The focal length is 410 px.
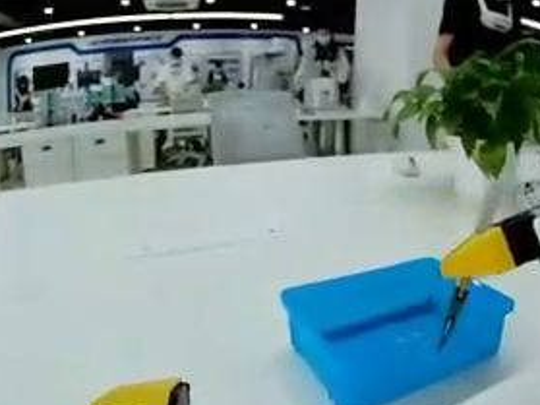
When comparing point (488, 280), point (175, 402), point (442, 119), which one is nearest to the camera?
point (175, 402)

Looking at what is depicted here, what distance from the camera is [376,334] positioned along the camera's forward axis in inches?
13.85

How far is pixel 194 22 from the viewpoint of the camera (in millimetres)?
5124

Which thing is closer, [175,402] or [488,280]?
[175,402]

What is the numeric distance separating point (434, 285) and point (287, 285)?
0.169 m

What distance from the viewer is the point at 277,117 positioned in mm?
1899

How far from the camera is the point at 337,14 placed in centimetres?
493.8

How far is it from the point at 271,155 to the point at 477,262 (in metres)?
1.675

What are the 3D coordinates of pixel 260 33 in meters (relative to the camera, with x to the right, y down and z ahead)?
(-0.214, -2.142, 4.987)

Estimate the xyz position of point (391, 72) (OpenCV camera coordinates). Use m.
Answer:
(0.958, -1.062, 3.102)

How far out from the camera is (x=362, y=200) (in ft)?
2.590

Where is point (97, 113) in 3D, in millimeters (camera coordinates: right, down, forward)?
(-2339, -1109, 4999)

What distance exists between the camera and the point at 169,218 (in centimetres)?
73.1

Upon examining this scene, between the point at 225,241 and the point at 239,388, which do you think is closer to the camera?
the point at 239,388

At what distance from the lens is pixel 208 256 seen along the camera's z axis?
55.8cm

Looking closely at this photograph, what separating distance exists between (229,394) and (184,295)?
17.7cm

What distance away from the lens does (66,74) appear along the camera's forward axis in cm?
485.2

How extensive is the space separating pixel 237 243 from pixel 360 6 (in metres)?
3.594

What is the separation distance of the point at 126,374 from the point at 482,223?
580 mm

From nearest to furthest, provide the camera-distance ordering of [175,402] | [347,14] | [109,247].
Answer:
[175,402], [109,247], [347,14]

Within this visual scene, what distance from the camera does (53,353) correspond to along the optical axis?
1.125 ft

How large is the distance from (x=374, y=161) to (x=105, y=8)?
5272 millimetres

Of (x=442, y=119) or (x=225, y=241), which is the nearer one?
(x=225, y=241)
